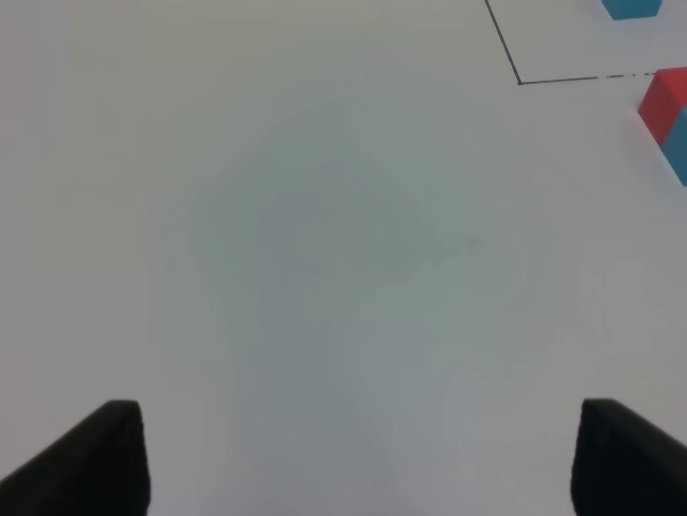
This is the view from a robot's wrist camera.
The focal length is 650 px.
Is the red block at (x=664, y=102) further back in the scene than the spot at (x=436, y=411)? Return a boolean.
True
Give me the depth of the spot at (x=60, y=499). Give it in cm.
Approx. 9.3 centimeters
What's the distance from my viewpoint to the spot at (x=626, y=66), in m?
Approx. 0.541 meters
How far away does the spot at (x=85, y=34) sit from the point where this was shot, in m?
Approx. 0.542 meters
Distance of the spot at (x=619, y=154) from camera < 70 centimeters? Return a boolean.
True
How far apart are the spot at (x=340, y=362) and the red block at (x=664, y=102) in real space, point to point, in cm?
Approx. 29.7 centimeters
